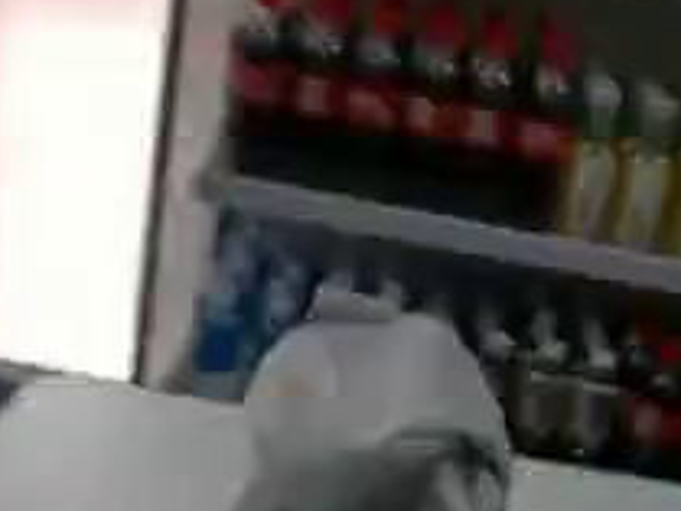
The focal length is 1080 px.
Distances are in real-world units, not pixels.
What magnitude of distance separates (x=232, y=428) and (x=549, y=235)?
80.8 cm

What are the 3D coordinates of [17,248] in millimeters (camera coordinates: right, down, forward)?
(-608, -11, 2078)

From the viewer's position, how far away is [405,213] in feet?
4.33

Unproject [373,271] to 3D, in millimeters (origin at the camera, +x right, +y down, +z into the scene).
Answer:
(48, 23, 1502)

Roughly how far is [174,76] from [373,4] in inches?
12.99

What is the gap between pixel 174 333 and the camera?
4.868 feet

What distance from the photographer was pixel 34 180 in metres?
2.04

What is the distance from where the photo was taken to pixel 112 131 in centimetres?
199.2

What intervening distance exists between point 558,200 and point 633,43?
1.228 ft

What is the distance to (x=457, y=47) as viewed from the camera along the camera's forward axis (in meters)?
1.34

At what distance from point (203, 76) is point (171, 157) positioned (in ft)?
0.53

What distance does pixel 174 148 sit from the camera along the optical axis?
4.339ft

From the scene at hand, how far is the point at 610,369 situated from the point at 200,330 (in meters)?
0.53

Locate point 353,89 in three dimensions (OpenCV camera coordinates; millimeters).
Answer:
(18, -203, 1329)

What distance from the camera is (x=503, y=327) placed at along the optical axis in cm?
143.1

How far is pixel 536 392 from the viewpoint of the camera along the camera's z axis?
1.38 m

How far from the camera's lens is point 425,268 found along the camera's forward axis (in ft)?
5.10

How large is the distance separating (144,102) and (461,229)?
85.3cm
